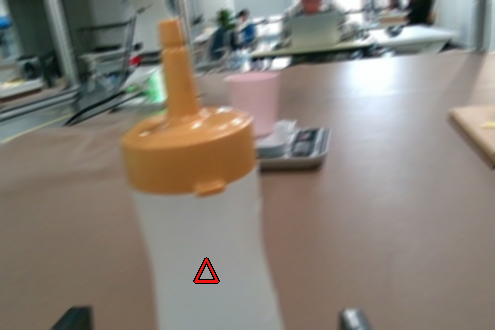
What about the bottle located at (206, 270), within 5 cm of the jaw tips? Yes.
